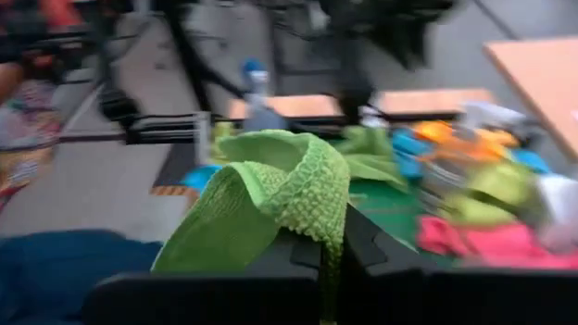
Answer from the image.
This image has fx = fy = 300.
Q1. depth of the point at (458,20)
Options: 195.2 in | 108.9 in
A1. 108.9 in

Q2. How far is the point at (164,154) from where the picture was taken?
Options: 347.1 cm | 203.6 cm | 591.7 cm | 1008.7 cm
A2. 203.6 cm

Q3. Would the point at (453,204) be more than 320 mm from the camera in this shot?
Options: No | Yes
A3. Yes

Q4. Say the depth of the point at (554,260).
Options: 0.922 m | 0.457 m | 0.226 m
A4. 0.457 m

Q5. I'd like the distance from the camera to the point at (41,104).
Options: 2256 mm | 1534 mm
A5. 2256 mm

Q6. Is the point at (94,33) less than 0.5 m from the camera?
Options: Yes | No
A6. No

